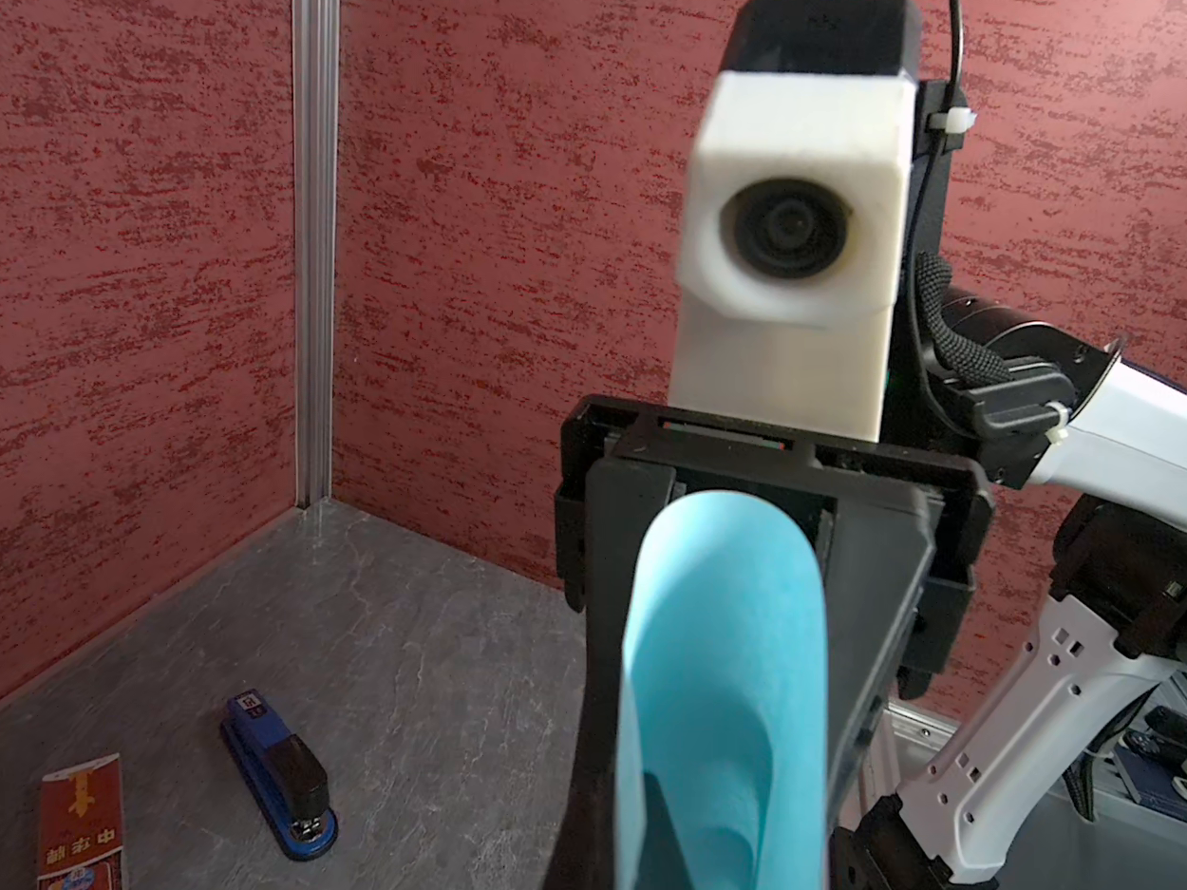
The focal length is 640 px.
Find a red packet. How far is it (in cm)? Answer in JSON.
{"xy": [82, 886], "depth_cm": 44.2}
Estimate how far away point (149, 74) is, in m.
0.552
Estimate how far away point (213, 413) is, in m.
0.727
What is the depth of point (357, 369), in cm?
85.4
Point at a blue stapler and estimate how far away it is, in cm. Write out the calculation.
Location: (284, 786)
Opposite edges: (241, 692), (325, 851)
Apparent span = sqrt((325 - 241)^2 + (851 - 692)^2) = 180 px
Actual span ≈ 15.0 cm
Distance from the camera = focal length * actual span / apparent span = 640 * 15.0 / 180 = 53.3 cm
